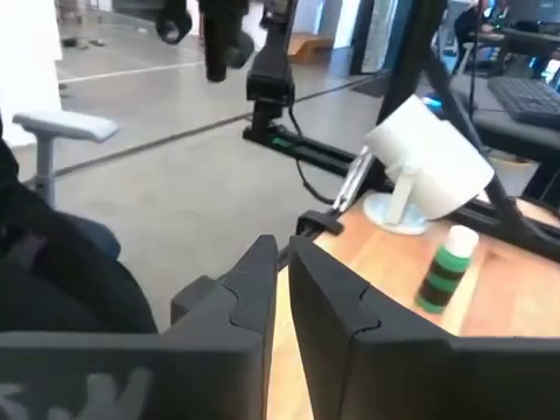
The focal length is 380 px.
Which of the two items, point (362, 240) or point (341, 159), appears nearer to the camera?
point (362, 240)

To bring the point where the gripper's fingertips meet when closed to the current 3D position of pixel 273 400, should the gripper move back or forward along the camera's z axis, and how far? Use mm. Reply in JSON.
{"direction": "forward", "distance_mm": 204}

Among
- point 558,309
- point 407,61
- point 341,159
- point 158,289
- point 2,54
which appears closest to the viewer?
point 558,309

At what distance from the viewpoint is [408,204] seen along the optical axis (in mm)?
593

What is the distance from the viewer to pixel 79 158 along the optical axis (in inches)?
91.92

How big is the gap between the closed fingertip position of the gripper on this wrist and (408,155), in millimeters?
440

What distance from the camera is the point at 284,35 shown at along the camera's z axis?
0.66m

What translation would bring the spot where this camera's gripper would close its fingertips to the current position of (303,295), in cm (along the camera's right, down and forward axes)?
(0.3, 0.1, -2.3)

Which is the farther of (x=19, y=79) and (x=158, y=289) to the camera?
(x=19, y=79)

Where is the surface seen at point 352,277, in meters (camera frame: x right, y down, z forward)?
(0.015, 0.014, 0.080)

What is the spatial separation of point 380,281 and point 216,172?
208.8 centimetres

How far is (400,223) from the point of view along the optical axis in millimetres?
567

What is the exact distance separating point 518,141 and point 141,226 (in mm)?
1577

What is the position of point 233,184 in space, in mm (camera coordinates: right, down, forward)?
(-289, -155, 2335)

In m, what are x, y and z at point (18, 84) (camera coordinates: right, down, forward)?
(-1.765, -0.847, 2.406)

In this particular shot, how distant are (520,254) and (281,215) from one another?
1593 mm

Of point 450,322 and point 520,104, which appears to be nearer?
point 450,322

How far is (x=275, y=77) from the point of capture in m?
0.68

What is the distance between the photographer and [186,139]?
2.83 metres

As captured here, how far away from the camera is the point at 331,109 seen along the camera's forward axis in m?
3.88

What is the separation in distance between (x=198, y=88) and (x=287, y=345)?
155.77 inches

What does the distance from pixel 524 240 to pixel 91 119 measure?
0.94 m

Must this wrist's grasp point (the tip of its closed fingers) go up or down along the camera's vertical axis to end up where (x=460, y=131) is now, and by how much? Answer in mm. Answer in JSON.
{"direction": "up", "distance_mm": 131}

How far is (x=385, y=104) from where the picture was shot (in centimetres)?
59.7

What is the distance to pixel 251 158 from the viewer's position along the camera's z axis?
270.2cm

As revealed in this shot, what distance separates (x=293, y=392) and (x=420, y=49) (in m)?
0.48

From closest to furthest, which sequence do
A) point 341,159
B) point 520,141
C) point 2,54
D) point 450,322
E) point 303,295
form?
point 303,295 → point 450,322 → point 341,159 → point 520,141 → point 2,54
